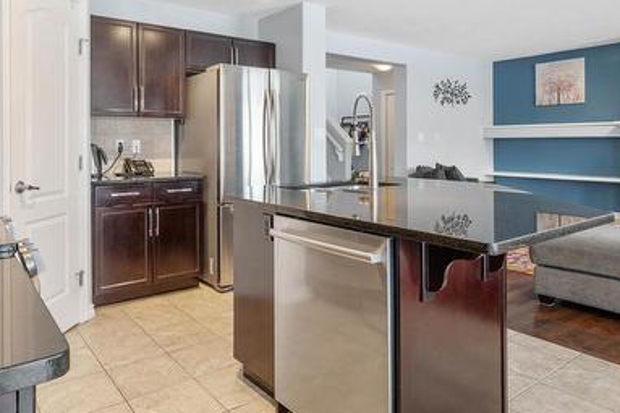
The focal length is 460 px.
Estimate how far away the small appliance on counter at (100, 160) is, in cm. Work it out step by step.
Opposite edges: (97, 144), (101, 178)
Actual size ≈ 28.3 cm
Size in pixels = √((101 − 97)² + (178 − 144)²) = 34 px
Depth = focal length × actual size ÷ size in pixels = 460 × 28.3 ÷ 34 = 382.9 cm
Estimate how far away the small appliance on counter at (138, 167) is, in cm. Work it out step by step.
Opposite edges: (122, 167), (153, 167)
Actual size ≈ 26.2 cm
Size in pixels = 153 − 122 = 31 px
Depth = focal length × actual size ÷ size in pixels = 460 × 26.2 ÷ 31 = 388.8 cm
